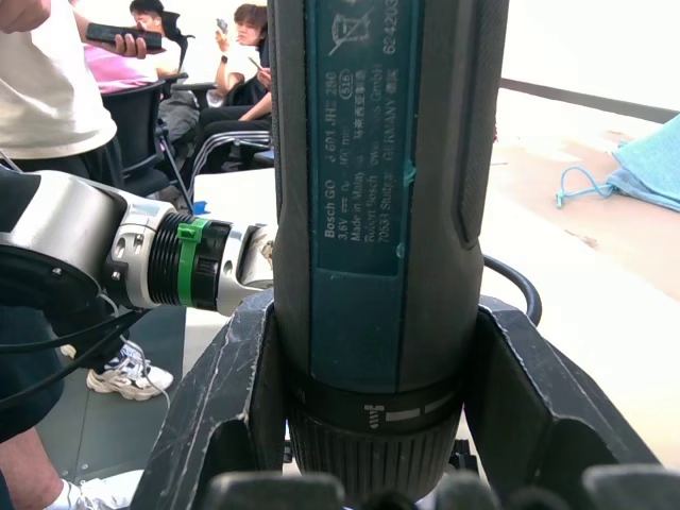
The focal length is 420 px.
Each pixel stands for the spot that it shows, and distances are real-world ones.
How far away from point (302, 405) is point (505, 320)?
0.132 feet

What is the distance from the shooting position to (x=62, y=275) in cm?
21.1

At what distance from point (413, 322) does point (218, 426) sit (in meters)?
0.031

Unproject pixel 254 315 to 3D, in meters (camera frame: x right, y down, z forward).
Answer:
(-0.016, 0.012, 0.079)

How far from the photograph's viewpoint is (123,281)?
0.229 m

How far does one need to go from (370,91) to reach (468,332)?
43mm

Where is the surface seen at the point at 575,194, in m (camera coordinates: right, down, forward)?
(0.295, -0.068, 0.524)

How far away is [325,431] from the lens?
0.076m

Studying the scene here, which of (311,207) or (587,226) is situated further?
(587,226)

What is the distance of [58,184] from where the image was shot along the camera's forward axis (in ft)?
0.722

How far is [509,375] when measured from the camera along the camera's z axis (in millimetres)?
65

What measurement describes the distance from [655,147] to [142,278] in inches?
24.85

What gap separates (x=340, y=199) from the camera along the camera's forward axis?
0.060 m

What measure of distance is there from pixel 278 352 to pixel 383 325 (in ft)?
0.077

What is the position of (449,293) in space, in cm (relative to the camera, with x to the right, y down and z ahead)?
(1.7, 0.7, 6.5)

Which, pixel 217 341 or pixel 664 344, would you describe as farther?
pixel 664 344

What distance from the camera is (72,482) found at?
0.947 m

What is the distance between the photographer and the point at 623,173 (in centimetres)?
54.1

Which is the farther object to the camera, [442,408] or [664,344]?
[664,344]

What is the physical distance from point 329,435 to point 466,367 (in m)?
0.028

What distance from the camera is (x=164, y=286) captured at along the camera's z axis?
23.8 centimetres

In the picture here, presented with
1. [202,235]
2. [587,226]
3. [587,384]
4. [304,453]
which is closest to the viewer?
[587,384]

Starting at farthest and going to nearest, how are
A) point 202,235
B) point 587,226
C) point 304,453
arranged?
point 587,226 > point 202,235 > point 304,453
